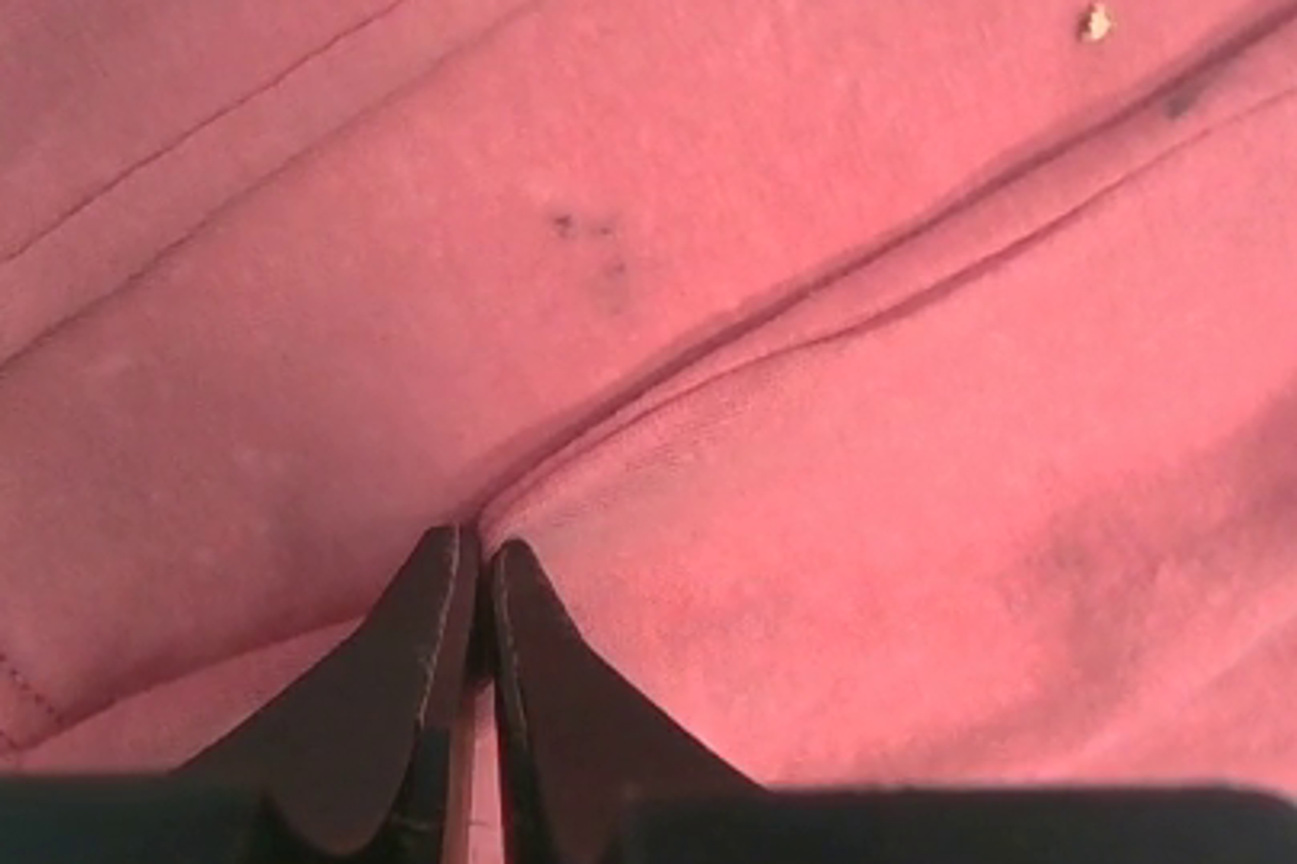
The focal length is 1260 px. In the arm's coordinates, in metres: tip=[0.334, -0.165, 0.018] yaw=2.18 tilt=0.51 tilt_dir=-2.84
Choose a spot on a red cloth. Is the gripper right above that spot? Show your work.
Red cloth: pixel (146, 123)
Spot straight below the gripper: (470, 541)
Offset right in the picture: about -0.034 m
Offset up in the picture: about 0.051 m
Picture right, in the arm's axes = (cos(yaw), sin(yaw)) = (cos(2.18), sin(2.18)) = (-0.572, 0.820)
Picture up, in the arm's axes = (-sin(yaw), cos(yaw)) = (-0.820, -0.572)
Move = offset right * picture right + offset up * picture up = -0.034 * (-0.572, 0.820) + 0.051 * (-0.820, -0.572) = (-0.022, -0.057) m
New position = tip + move = (0.334, -0.165) + (-0.022, -0.057) = (0.312, -0.222) m
Distance to move = sqrt((-0.022)^2 + (-0.057)^2) = 0.061 m
Lined up (within 0.02 m)? 0.061 >= 0.02, so no
